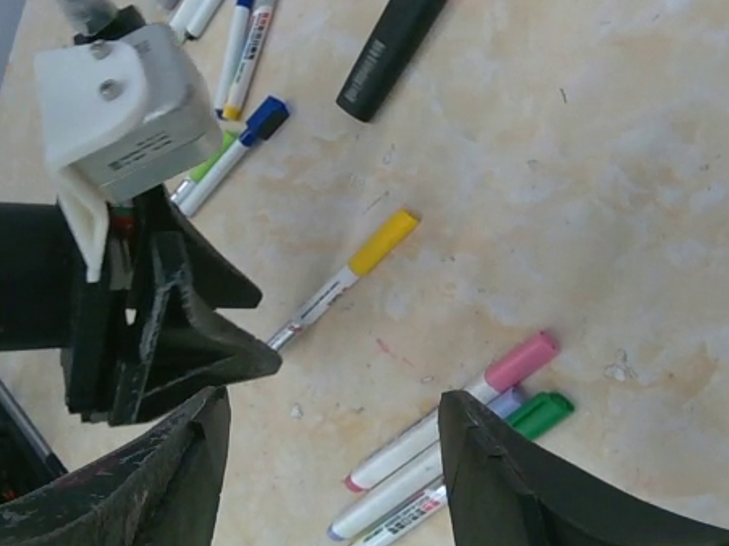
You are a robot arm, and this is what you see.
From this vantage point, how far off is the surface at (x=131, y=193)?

205 mm.

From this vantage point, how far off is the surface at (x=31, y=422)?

520 mm.

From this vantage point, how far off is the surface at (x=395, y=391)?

308 mm.

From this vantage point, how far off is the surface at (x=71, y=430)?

480 mm.

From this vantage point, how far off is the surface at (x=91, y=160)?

184 mm.

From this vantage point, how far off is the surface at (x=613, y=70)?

266 mm.

